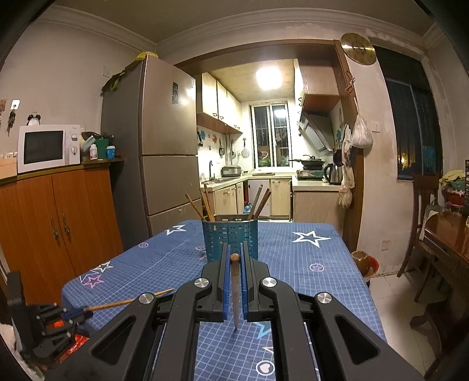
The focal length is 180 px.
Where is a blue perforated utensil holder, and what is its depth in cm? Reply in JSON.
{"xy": [232, 229], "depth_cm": 46.0}
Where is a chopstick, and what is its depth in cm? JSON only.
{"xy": [249, 217], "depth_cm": 47.4}
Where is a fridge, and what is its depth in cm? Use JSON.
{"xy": [149, 114], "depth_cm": 90.9}
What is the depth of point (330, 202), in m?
1.51
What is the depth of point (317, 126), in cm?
193.5
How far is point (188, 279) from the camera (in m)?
0.44
